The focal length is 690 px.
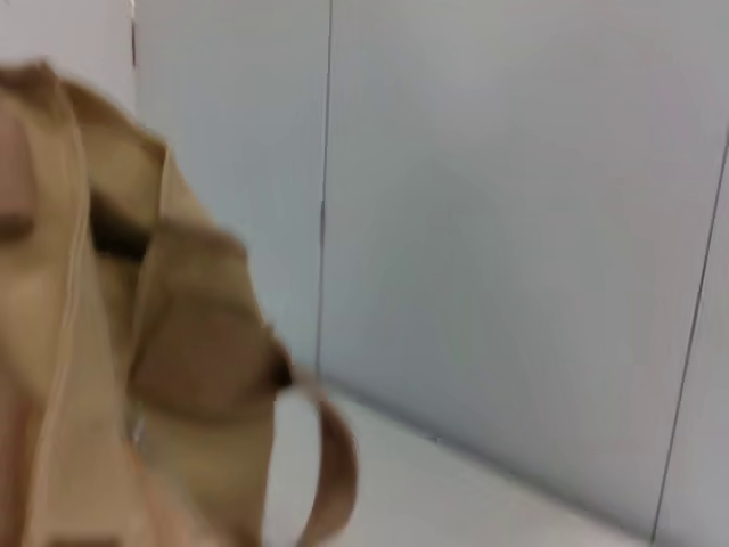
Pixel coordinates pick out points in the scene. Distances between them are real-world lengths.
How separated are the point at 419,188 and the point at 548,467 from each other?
11.16 inches

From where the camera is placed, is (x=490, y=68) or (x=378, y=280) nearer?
(x=490, y=68)

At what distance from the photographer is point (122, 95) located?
0.973 m

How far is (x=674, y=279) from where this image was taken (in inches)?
20.40

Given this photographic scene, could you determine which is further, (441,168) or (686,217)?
(441,168)

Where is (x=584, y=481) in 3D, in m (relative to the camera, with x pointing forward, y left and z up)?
(0.599, -0.183, -0.178)

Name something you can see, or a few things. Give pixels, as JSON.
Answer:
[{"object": "bag", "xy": [79, 343]}]

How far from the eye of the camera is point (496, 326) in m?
0.633

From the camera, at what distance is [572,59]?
53.8 centimetres

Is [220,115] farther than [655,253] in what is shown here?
Yes

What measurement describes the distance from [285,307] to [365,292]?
5.62 inches

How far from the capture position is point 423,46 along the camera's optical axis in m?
0.636

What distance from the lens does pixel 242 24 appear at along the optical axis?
32.02 inches

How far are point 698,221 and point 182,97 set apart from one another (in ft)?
2.200

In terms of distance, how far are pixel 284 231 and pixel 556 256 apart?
359mm

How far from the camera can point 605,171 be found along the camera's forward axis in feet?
1.765

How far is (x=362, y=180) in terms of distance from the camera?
0.720 m

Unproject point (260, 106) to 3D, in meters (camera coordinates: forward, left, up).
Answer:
(0.815, 0.132, 0.199)
